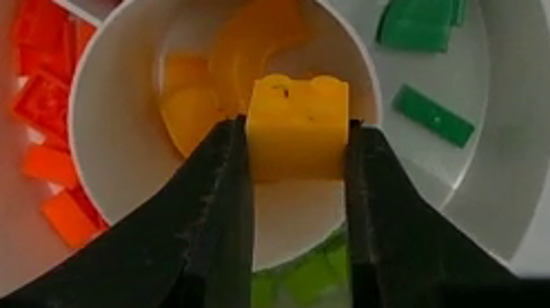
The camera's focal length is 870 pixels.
<question>Is the central cup at (x=207, y=85) nearer the camera than the yellow brick at (x=296, y=114), or is it the reverse?</question>
<answer>The yellow brick is nearer the lens.</answer>
<question>What gripper opening do I need for the yellow brick at (x=296, y=114)?</question>
<answer>About 1.5 centimetres, judging by the image.</answer>
<question>Could you tell me how far apart the central cup at (x=207, y=85) and the yellow brick at (x=296, y=114) really are?</question>
<answer>7.5 centimetres or so.</answer>
